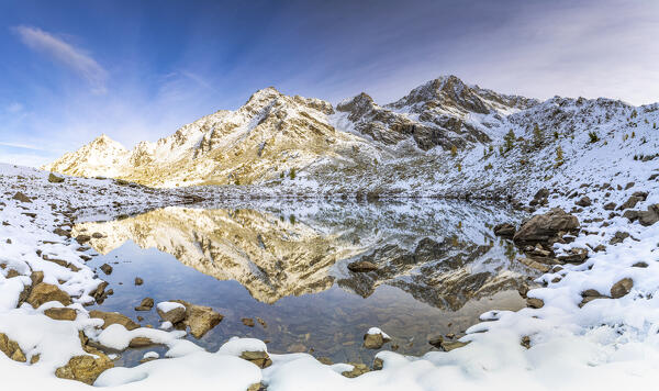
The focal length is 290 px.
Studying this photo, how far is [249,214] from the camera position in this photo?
1551 inches

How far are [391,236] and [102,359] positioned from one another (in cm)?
1775

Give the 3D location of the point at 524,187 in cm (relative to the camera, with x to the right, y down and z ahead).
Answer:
(2480, -105, 3638)

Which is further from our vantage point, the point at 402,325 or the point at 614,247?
the point at 614,247

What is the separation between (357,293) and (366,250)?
642cm

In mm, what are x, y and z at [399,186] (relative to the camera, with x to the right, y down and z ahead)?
(17838, -2388, 73125)

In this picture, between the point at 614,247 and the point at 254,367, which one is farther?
the point at 614,247

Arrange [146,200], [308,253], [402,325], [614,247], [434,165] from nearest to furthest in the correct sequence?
[402,325] < [614,247] < [308,253] < [146,200] < [434,165]

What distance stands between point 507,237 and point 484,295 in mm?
10140

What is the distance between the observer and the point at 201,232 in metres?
23.9

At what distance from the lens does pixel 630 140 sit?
2577 cm

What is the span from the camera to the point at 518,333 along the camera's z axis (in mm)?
6754

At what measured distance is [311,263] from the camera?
14961 mm

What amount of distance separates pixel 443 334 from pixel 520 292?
13.7 ft

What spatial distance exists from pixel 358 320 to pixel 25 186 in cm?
5186

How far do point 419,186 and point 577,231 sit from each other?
52.5 metres

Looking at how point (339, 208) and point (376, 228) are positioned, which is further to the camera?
point (339, 208)

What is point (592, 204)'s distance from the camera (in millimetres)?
18891

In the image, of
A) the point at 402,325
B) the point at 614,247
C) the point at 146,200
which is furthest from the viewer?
the point at 146,200

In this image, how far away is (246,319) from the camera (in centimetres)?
887

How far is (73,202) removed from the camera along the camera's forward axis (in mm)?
40844

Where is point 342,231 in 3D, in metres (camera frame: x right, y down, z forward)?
(1.08, 3.04, 24.36)

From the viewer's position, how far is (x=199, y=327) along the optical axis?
8.13m
